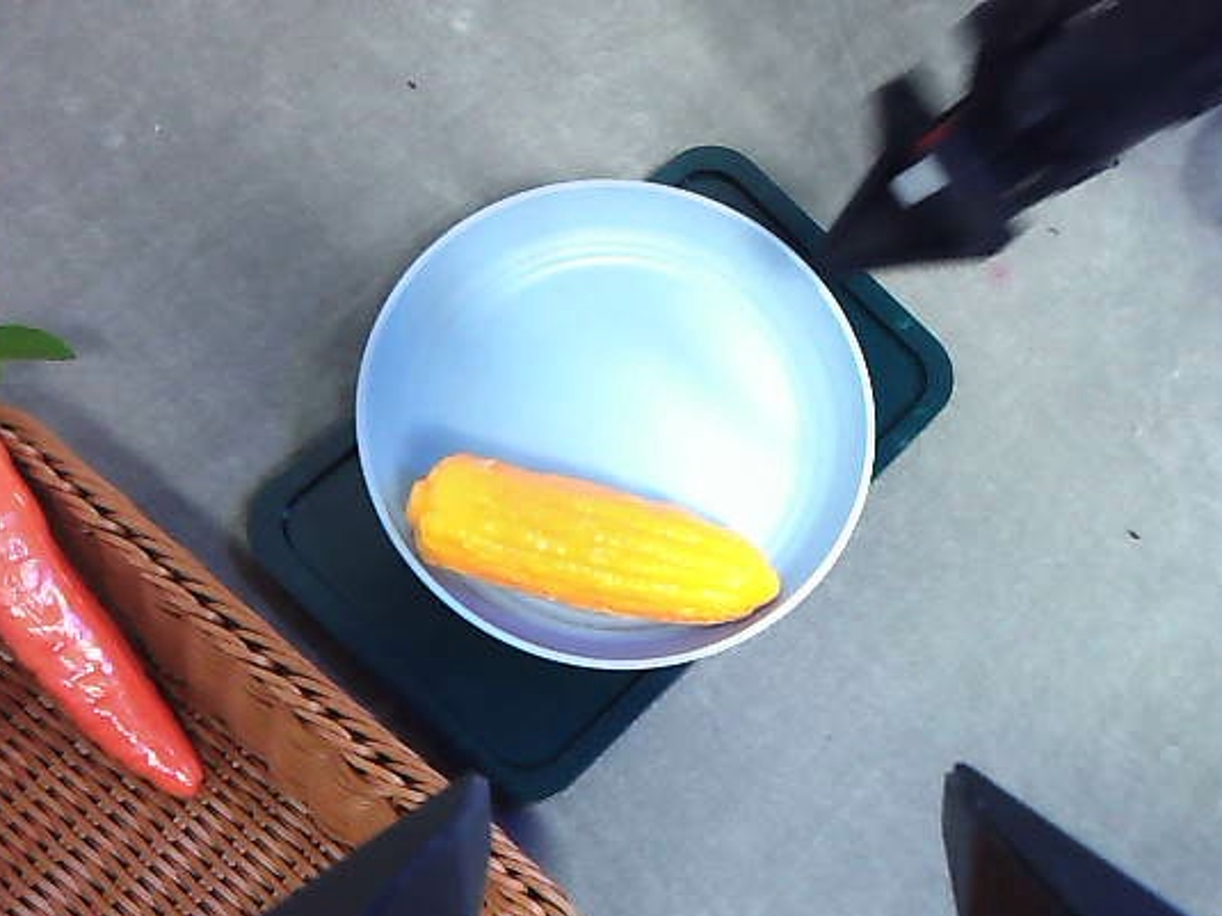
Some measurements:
1. The light-blue plate seen at (x=636, y=318) is where the smooth orange-red carrot has to end up. Which way does it move, left or right?
Right.
2. left or right: which way does the bumpy orange-yellow corn go to reach the brown wicker basket seen at (x=133, y=892)?
Left.
3. Should the light-blue plate seen at (x=636, y=318) go down or up in the frame in order to reach the smooth orange-red carrot?
Down.
4. Can you tell me if the bumpy orange-yellow corn is too wide for a gripper that opens to 9 centimetres? Answer yes or no.
No.
